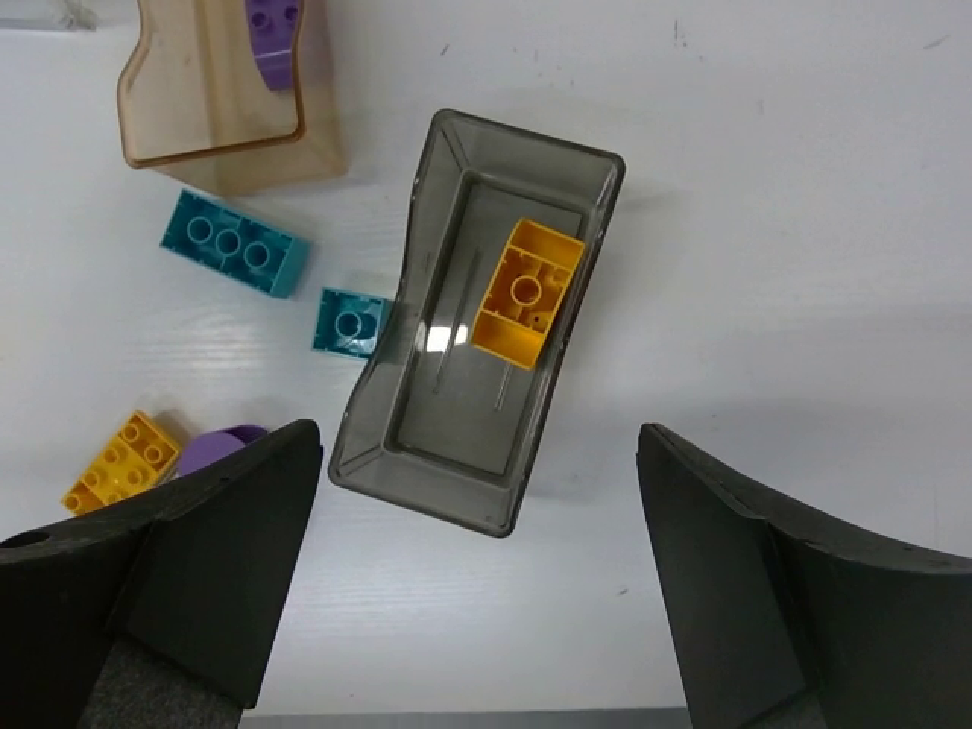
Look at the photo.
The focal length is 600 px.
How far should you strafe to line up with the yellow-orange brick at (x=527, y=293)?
About 17 millimetres right.
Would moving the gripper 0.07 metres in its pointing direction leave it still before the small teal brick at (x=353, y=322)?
yes
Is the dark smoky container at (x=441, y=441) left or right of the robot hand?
From what I can see, left.
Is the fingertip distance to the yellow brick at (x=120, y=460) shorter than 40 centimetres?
yes
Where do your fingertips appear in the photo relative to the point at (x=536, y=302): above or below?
In the photo, the fingertips are below the point at (x=536, y=302).
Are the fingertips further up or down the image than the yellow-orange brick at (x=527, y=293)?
The fingertips are further down in the image.
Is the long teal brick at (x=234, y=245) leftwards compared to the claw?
yes
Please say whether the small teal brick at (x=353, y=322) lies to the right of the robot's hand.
no
